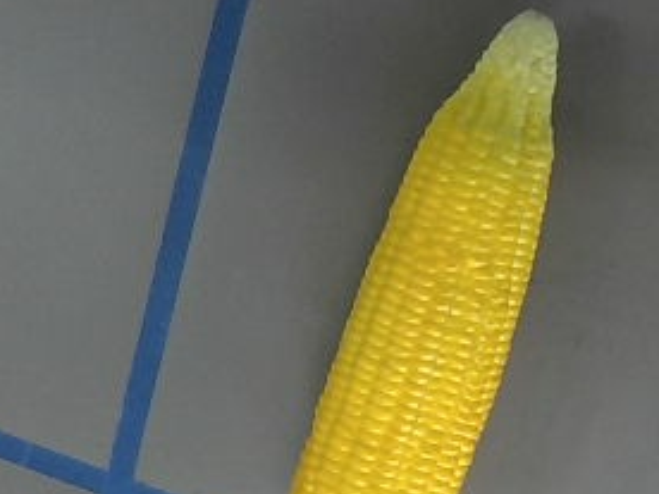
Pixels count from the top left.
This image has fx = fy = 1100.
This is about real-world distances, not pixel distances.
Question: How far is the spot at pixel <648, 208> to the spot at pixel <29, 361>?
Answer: The distance is about 219 mm.

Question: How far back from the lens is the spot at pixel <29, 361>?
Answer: Looks like 401 mm.

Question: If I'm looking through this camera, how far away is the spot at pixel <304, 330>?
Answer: Estimated at 372 mm.

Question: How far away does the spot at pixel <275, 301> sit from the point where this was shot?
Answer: Depth: 374 mm.

